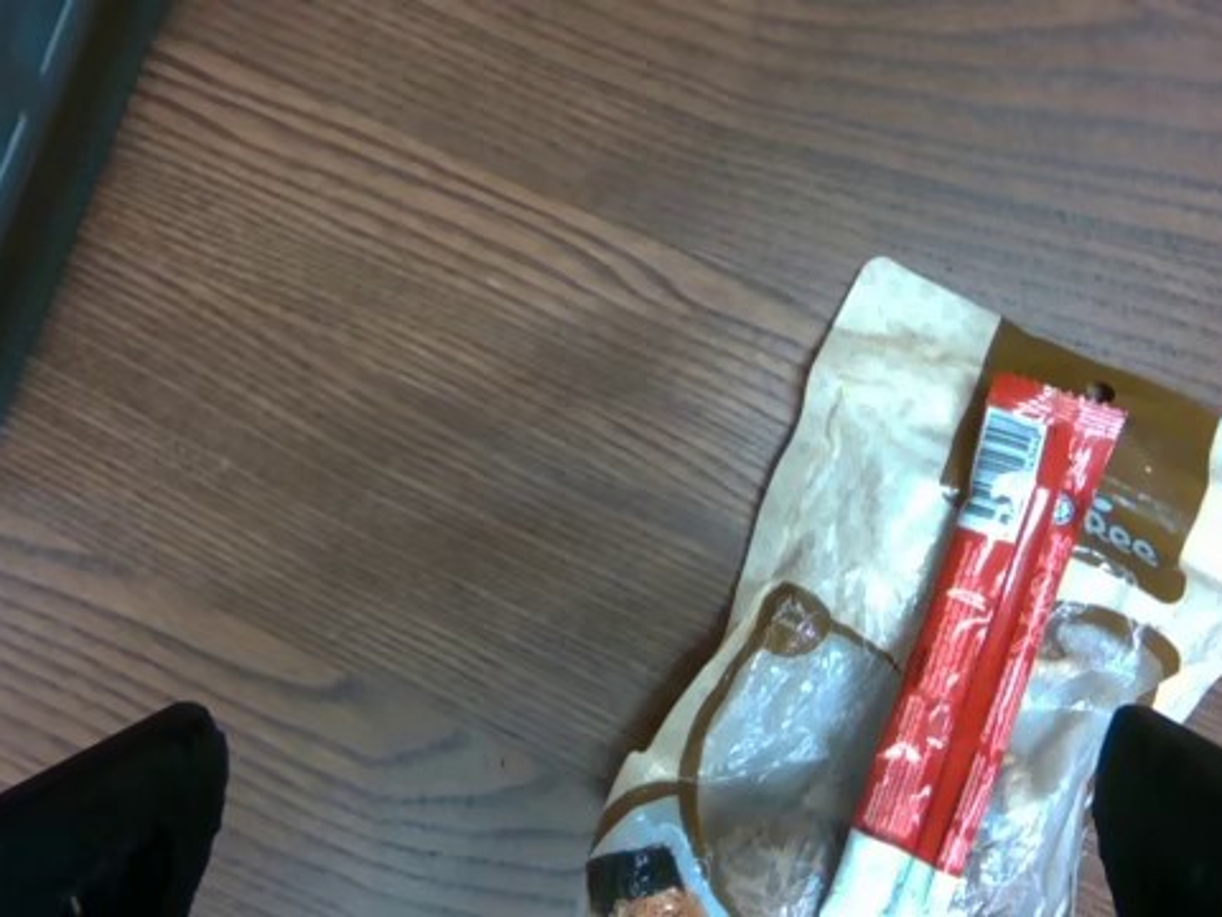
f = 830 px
> How wide do my fingers need to spread to hold the red stick pack?
2.8 centimetres
> Could you tell me how long the red stick pack is in the real world?
12.5 centimetres
> Work out how far the packet at x=1192, y=584 is from the camera's viewpoint.
22.0 centimetres
> If you measured straight from the red stick pack at x=1050, y=431 to the packet at x=1192, y=584 with a ruler, what would you get?
5.9 centimetres
